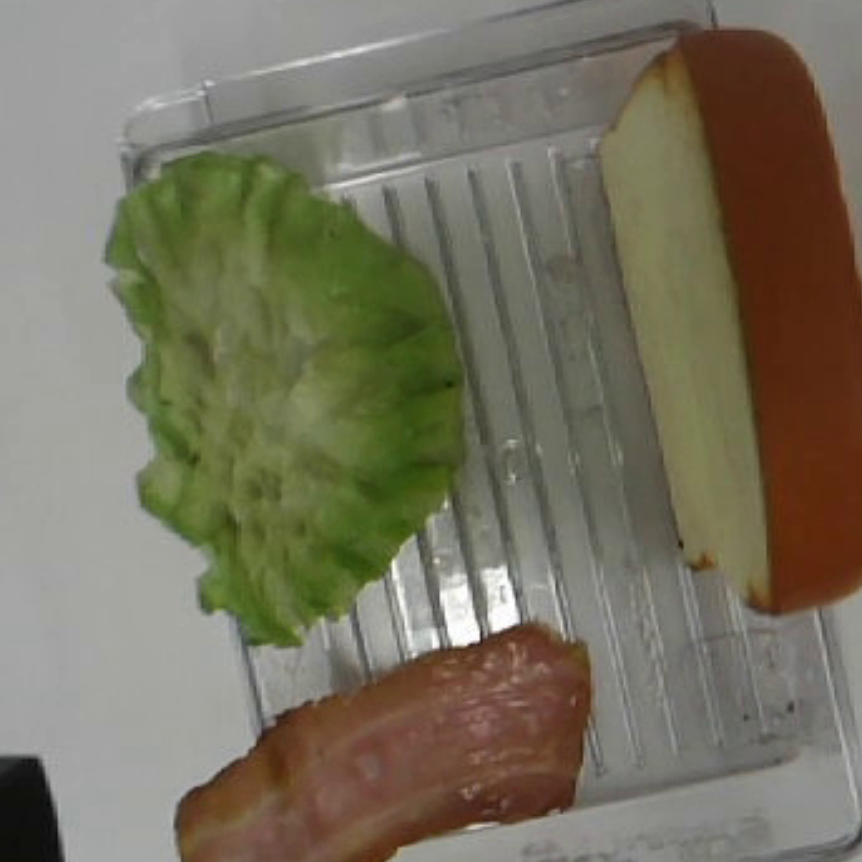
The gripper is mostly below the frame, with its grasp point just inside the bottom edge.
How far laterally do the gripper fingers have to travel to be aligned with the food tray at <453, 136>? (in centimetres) For the food tray at <453, 136>: 2.4 centimeters left.
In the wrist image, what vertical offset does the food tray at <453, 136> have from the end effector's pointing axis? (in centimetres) Roughly 4.9 centimeters up.
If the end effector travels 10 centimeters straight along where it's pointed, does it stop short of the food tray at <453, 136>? Yep.
